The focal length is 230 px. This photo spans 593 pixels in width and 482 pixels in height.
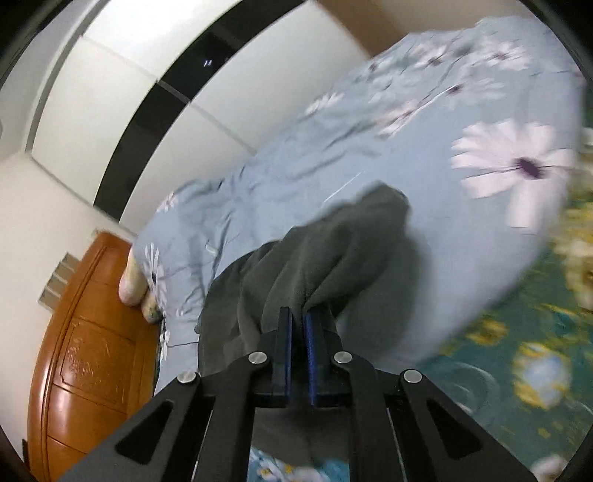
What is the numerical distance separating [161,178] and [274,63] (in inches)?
40.07

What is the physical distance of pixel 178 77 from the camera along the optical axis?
34.65 inches

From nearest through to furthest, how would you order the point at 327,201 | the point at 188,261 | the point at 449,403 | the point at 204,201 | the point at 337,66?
1. the point at 449,403
2. the point at 327,201
3. the point at 188,261
4. the point at 204,201
5. the point at 337,66

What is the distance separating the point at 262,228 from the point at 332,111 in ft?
1.567

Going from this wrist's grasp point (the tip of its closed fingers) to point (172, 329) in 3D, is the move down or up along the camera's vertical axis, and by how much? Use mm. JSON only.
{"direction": "down", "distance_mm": 199}

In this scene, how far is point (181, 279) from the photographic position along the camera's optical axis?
664mm

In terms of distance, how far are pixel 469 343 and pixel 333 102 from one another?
84.6 cm

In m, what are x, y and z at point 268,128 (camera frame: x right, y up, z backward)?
(-0.166, 0.761, -1.228)

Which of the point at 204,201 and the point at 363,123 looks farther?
the point at 204,201

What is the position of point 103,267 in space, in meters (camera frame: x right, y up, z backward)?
(-1.049, -0.075, -0.903)

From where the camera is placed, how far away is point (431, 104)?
1.052 ft

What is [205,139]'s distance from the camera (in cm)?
117.9

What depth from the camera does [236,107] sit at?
1103 millimetres

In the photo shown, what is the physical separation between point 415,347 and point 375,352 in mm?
50

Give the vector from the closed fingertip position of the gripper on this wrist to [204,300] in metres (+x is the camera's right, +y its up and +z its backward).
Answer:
(-0.280, -0.104, -0.511)

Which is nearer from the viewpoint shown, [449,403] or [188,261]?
[449,403]

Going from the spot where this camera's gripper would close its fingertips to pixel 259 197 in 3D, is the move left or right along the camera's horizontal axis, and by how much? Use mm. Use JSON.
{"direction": "left", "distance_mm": 116}

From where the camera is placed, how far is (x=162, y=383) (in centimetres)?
52.8

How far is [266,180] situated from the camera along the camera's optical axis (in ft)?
2.418

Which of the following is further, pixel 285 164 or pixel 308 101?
pixel 308 101

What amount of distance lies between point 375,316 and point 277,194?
0.480 meters

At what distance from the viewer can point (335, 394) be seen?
61mm

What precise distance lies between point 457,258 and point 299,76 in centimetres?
135.5

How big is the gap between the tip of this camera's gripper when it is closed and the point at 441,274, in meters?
0.186

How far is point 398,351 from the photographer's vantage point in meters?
0.221

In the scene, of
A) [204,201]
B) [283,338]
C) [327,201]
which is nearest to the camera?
[283,338]

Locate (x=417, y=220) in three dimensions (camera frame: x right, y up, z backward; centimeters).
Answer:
(16.3, 4.4, -27.1)
